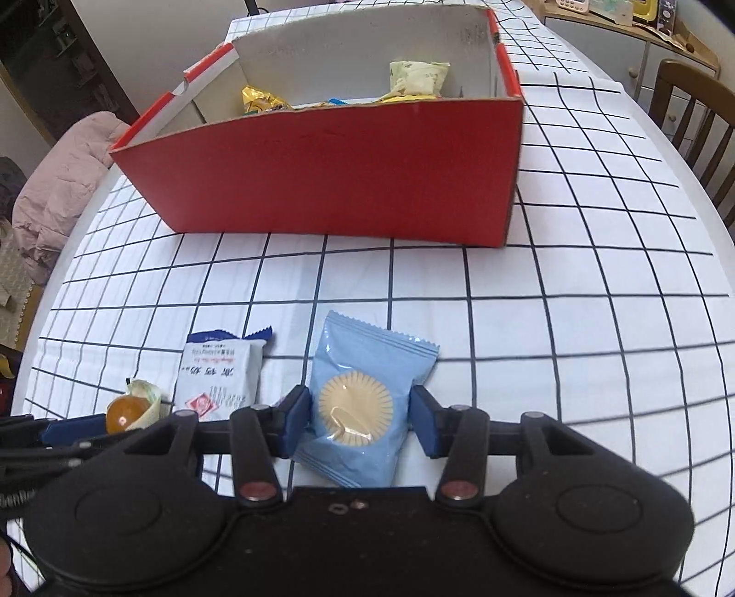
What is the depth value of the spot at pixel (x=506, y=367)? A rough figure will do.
The spot at pixel (x=506, y=367) sits 17 cm from the camera.
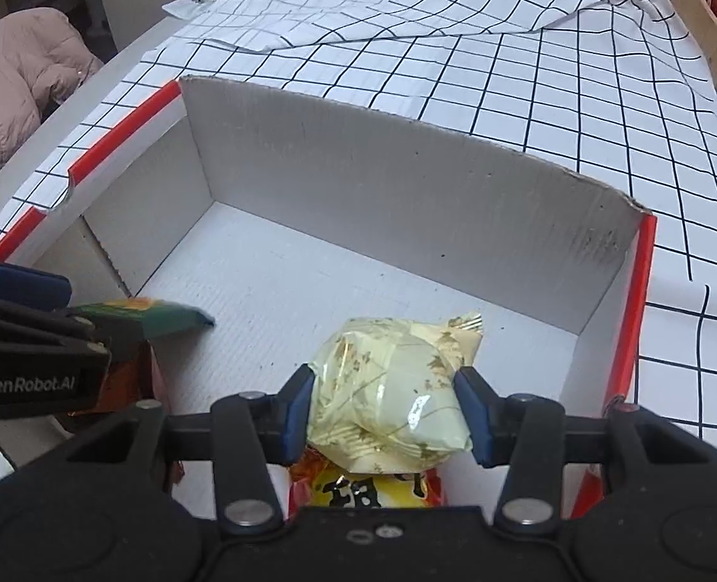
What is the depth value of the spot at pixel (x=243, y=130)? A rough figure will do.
The spot at pixel (x=243, y=130) sits 27 cm from the camera.
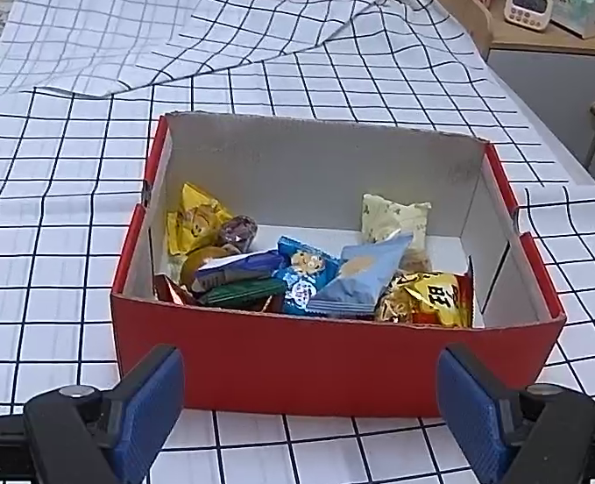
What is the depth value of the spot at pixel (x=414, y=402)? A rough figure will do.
The spot at pixel (x=414, y=402) sits 44 cm from the camera.
